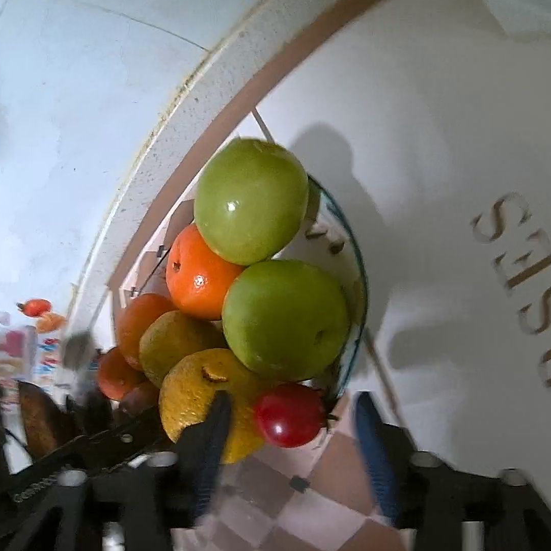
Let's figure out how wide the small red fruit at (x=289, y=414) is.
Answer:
1.2 in
